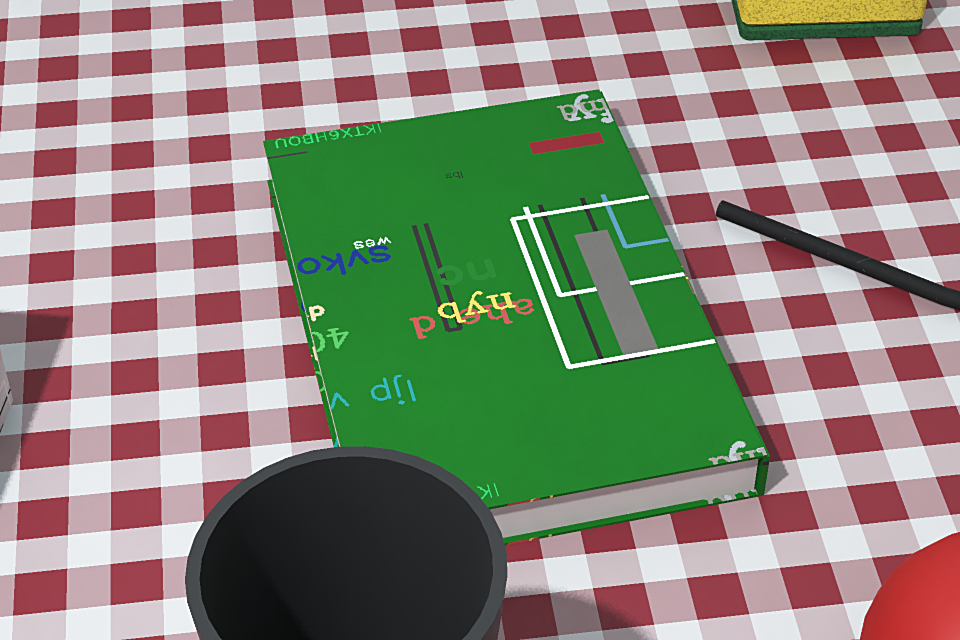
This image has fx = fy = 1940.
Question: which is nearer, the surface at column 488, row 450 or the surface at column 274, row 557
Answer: That would be the surface at column 274, row 557.

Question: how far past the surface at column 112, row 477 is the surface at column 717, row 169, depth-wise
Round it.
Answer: That's about 0.10 m.

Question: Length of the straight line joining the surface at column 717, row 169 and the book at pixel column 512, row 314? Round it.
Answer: Roughly 0.11 m in a straight line.

